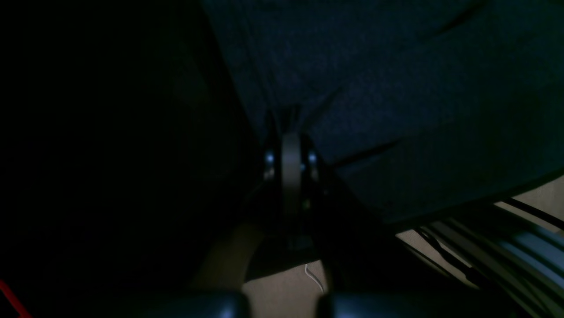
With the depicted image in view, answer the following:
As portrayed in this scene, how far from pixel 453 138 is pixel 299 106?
0.12 metres

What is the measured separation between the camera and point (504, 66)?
163 mm

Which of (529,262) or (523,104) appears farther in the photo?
(529,262)

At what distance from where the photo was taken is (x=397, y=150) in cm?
17.3

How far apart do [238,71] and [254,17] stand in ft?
0.11

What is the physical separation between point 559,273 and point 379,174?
8.19 inches

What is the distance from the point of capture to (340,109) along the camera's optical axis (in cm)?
16.3

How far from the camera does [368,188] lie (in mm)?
178

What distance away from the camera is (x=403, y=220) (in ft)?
0.62

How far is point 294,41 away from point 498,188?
194 mm

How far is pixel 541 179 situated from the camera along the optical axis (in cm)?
19.0

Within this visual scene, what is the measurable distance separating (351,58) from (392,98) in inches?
1.55

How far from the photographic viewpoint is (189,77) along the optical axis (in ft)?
0.49

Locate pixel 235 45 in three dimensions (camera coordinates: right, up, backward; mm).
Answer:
(-31, 71, -147)

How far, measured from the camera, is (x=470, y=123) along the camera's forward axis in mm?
172

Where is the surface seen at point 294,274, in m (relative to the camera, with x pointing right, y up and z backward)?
(0.037, -0.517, -1.097)

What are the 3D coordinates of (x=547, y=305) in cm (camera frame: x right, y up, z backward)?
(24.0, -13.3, -21.4)

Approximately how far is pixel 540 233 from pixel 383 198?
0.22 m

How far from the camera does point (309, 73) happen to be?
155 millimetres

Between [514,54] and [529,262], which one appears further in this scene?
[529,262]

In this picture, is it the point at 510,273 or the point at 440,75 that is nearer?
the point at 440,75
